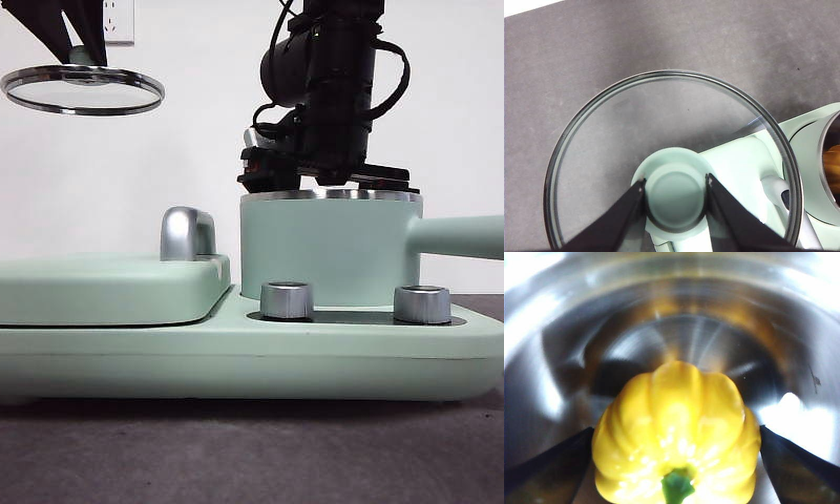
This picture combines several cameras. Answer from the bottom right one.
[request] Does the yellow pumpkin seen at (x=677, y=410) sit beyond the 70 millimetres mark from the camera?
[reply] Yes.
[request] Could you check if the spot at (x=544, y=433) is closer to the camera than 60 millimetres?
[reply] No.
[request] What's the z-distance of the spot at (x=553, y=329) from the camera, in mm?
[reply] 127 millimetres.
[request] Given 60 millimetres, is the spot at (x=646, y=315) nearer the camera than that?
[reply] No.
